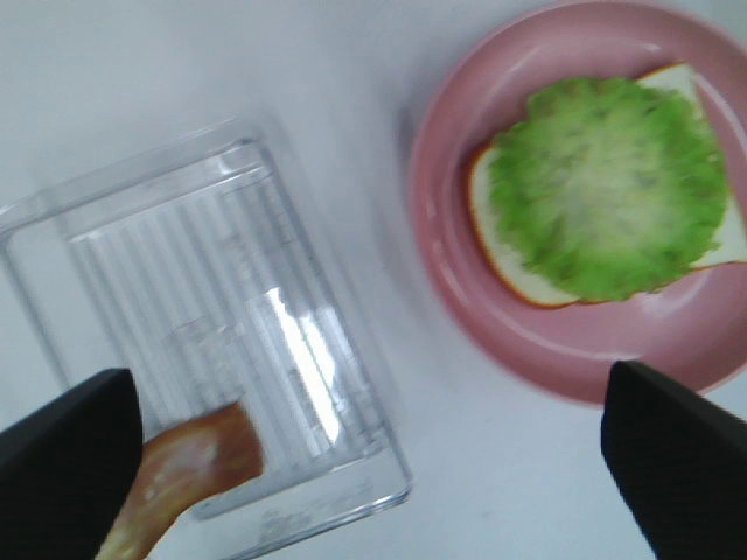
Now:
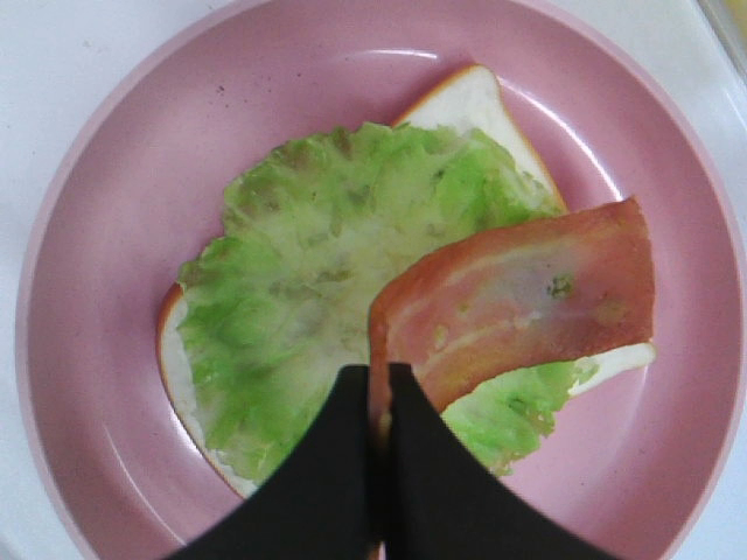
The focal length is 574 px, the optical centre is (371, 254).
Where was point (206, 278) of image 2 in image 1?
[508, 143]
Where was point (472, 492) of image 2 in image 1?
on the gripper
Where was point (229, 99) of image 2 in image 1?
[532, 54]
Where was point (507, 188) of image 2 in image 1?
[688, 126]
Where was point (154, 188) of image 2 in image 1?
[479, 96]
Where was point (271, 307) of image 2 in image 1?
[540, 165]
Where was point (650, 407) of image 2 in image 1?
[742, 291]
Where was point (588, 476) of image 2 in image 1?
[692, 327]
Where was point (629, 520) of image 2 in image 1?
[715, 354]
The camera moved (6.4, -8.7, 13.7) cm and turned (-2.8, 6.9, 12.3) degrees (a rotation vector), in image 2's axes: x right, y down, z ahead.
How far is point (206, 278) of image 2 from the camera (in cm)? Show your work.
Same point in image 1: (508, 143)
Lens distortion: small
With the camera's turn undone = (508, 143) rotated by (2.8, -6.9, -12.3) degrees = (409, 97)
Shift in x = 409 - 206 = 203 px
Pixels from centre = 409 - 371 = 38 px
Depth = (focal length × move right - pixels from centre × move ahead) / shift = (574 × 6.4 - 38 × 13.7) / 203 = (3673.6 - 520.6) / 203 = 3153 / 203 = 15.5 cm
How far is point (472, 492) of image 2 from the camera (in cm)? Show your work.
Same point in image 1: it moves with the camera, so can't triangulate
Estimated depth ≈ 7.3 cm
